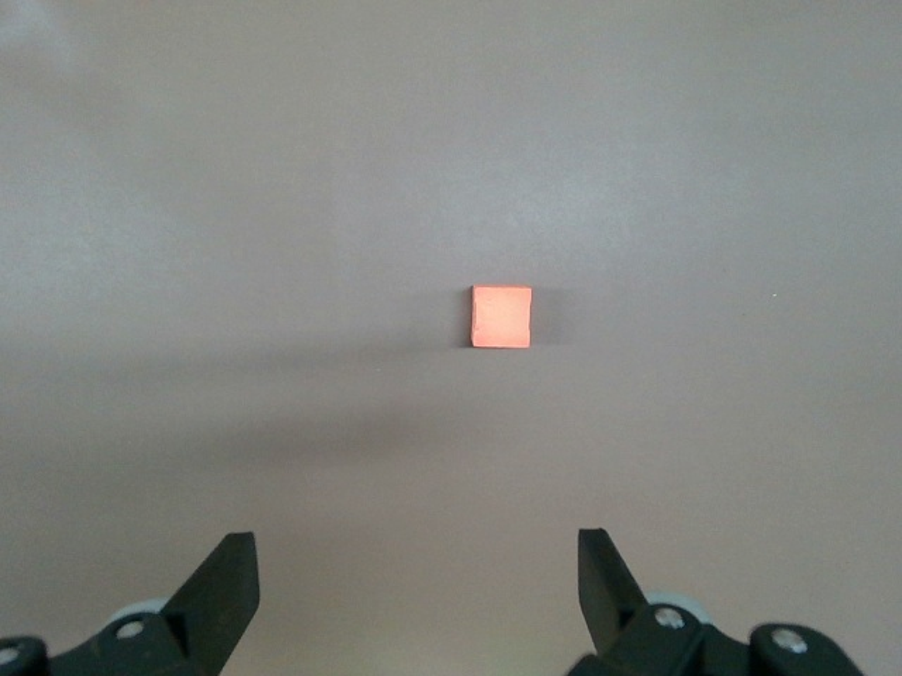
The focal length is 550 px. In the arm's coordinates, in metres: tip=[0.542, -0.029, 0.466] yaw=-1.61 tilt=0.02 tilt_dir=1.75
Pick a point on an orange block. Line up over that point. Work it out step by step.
Orange block: at (499, 317)
Going straight down, the gripper lands at: (450, 342)
Offset right in the image ≈ 0.054 m
Offset up in the image ≈ 0.031 m
Image right, in the arm's axes = (cos(yaw), sin(yaw)) = (cos(-1.61), sin(-1.61)) = (-0.039, -0.999)
Image up, in the arm's axes = (-sin(yaw), cos(yaw)) = (0.999, -0.039)
Move = offset right · image right + offset up · image up = 0.054 · (-0.039, -0.999) + 0.031 · (0.999, -0.039) = (0.029, -0.055) m
New position = tip + move = (0.542, -0.029) + (0.029, -0.055) = (0.571, -0.084) m
Length of the move = √(0.029² + (-0.055)²) = 0.062 m
Lined up to begin with (within 0.02 m)? 0.062 ≥ 0.02, so no
